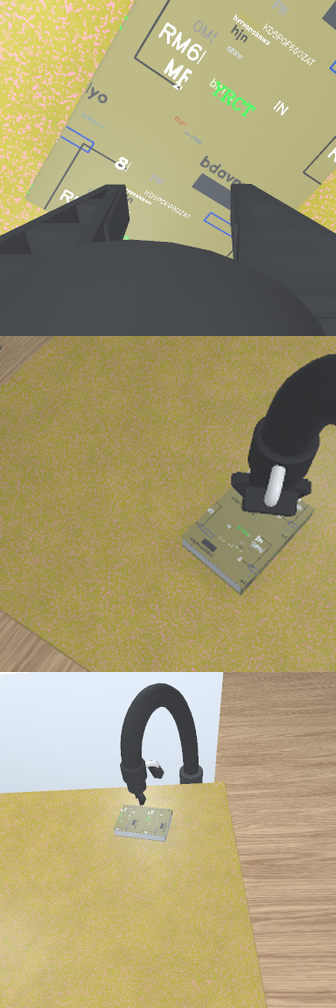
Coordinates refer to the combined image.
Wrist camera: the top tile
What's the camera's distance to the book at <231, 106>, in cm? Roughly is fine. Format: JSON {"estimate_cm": 16}
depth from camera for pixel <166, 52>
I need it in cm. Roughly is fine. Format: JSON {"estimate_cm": 16}
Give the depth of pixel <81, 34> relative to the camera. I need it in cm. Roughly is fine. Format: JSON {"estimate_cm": 19}
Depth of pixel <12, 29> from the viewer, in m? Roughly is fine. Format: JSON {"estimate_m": 0.19}
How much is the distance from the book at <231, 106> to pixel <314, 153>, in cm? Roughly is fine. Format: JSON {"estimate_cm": 5}
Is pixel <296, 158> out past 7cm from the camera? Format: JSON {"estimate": true}
